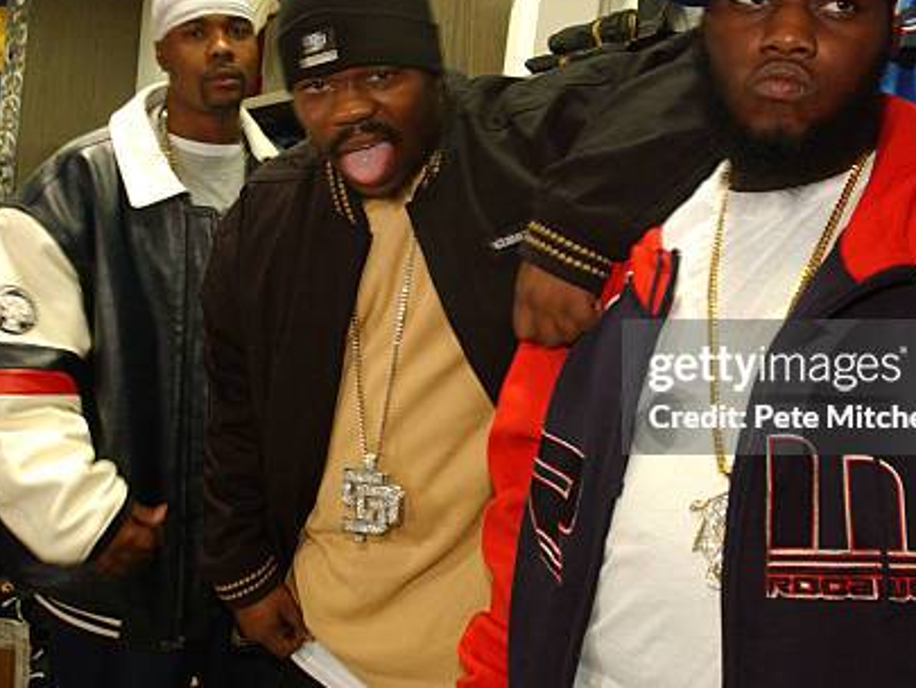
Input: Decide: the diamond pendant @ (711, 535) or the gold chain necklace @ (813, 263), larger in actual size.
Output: The gold chain necklace
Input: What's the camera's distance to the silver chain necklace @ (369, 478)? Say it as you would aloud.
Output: One hundred seventy-five centimetres
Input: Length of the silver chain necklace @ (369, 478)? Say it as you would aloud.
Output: Thirty-seven centimetres
